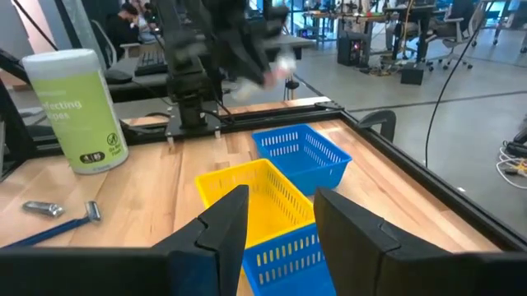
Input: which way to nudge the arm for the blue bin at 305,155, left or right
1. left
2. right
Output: 2
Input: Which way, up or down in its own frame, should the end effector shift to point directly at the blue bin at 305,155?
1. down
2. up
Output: 1
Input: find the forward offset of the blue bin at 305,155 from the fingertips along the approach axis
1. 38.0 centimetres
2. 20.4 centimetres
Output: 1
